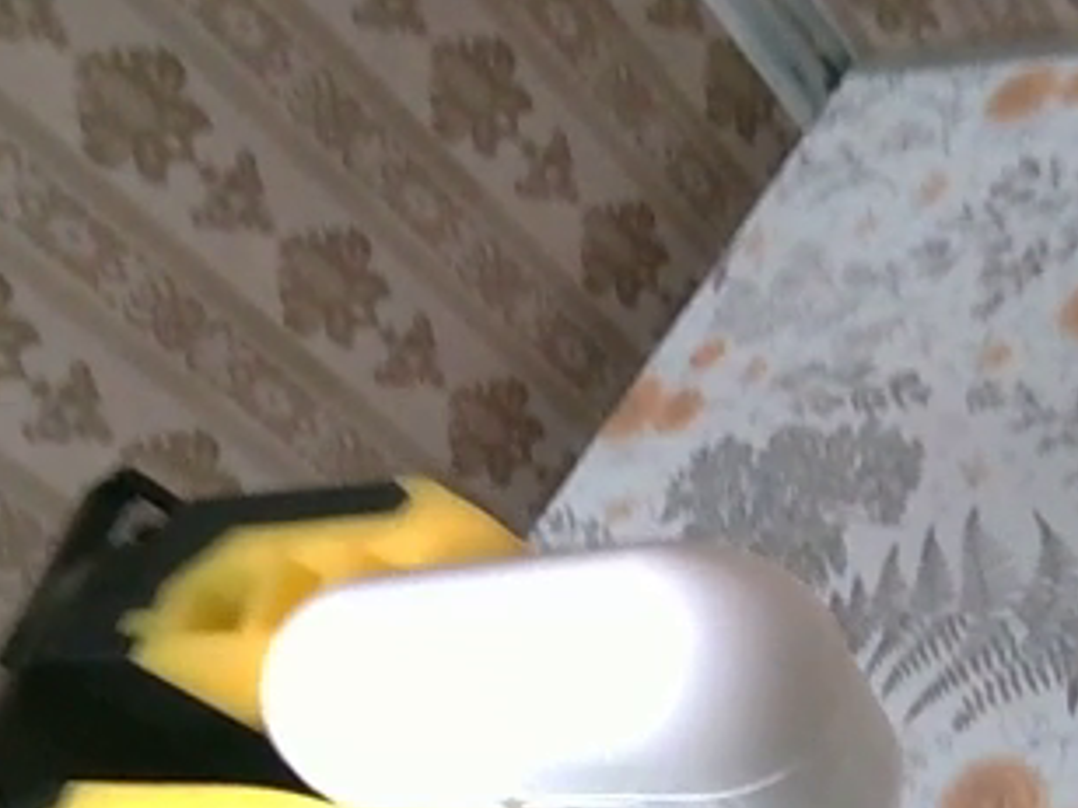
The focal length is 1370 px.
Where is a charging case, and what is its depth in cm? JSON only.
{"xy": [666, 708], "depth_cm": 11.5}
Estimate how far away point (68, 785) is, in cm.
15.8
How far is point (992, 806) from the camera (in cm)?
49.2
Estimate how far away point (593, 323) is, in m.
0.864
